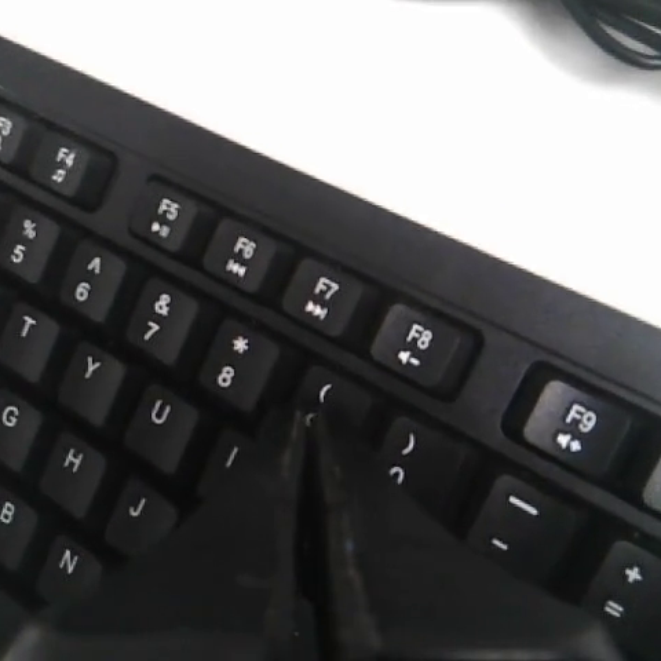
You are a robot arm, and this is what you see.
(1) What's the fingertip-to-target distance if the target is the keyboard at [101, 285]? In centimeters, please.
Solution: 6.2
